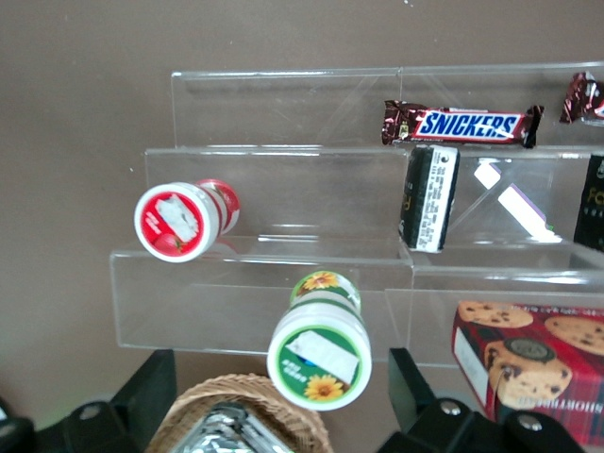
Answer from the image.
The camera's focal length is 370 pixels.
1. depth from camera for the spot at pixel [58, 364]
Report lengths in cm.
47.5
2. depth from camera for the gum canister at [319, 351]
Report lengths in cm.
18.7
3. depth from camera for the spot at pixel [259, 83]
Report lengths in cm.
39.0
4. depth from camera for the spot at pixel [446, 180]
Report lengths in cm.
25.2
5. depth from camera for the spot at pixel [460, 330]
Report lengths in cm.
24.4
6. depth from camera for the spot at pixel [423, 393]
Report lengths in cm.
10.5
